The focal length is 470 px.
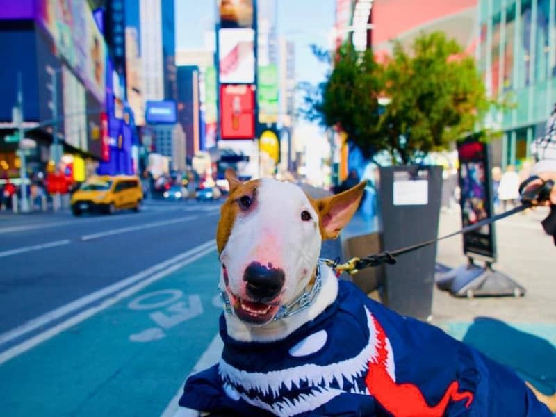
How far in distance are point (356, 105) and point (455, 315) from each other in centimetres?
261

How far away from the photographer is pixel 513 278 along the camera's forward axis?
6.43 m

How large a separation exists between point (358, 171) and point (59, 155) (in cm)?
2428

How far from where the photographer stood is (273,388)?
153 centimetres

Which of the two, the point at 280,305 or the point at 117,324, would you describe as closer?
the point at 280,305

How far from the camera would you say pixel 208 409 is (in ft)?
5.67

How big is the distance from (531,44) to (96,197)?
904 inches

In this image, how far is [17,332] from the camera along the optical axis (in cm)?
422

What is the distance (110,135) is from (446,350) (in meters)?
71.9

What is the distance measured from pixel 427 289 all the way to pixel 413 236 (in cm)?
53

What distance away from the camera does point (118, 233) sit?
13.1m

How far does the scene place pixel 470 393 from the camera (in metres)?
1.71

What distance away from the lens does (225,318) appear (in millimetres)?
1758

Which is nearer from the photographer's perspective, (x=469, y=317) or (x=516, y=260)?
(x=469, y=317)

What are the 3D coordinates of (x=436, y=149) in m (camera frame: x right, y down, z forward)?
(1.90, -0.71, 5.68)

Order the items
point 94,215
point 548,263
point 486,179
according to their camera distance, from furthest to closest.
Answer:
point 94,215, point 548,263, point 486,179

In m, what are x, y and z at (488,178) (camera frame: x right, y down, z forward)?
(2.33, -0.33, 5.26)

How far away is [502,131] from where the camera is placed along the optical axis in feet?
22.6

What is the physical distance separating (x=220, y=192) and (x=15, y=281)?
5022 cm

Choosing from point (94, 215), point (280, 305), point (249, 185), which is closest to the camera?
point (280, 305)

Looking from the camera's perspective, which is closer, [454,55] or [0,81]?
[454,55]

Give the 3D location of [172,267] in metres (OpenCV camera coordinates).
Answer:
(-1.68, 0.95, 7.56)

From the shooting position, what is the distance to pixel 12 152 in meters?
41.1
